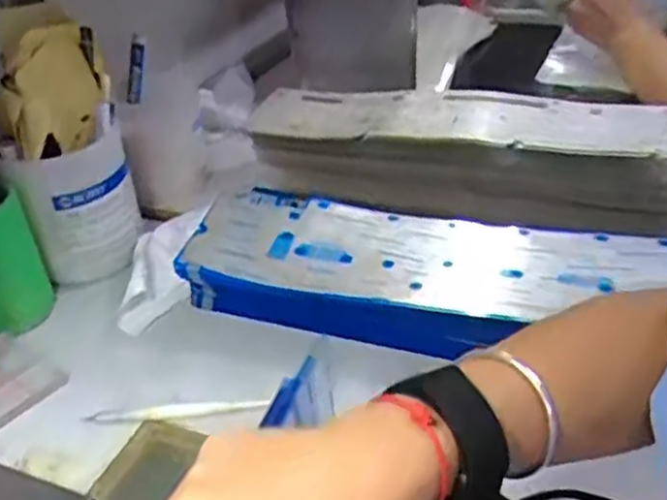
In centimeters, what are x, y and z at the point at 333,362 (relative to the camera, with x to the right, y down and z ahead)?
(0.0, 9.4, 59.9)

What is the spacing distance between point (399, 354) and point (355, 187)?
0.749 ft

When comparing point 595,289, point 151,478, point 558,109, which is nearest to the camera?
point 151,478

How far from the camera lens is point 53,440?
529 mm

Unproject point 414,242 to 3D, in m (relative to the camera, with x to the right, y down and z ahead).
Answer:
(0.070, -0.006, 0.621)

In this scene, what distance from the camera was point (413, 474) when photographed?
0.278 m

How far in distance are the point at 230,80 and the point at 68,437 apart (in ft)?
1.838

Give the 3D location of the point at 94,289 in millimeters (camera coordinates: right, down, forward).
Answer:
(-226, 37, 682)

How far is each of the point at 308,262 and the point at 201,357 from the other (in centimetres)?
11.9

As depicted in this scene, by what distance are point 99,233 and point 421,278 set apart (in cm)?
30.2

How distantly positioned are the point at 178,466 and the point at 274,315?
6.16 inches

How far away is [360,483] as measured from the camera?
0.273 metres

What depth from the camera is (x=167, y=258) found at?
0.682 metres

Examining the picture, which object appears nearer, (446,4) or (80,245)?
(80,245)

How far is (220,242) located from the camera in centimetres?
63.6

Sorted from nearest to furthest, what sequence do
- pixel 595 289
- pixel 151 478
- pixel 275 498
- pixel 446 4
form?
pixel 275 498
pixel 151 478
pixel 595 289
pixel 446 4

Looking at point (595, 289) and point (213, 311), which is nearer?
point (595, 289)

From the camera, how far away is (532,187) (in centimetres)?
66.2

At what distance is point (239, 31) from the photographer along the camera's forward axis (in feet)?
3.286

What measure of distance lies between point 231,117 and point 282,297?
411 millimetres

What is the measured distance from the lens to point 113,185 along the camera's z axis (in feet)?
2.145

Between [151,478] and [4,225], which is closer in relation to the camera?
[151,478]

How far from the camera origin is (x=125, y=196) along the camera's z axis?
0.680m
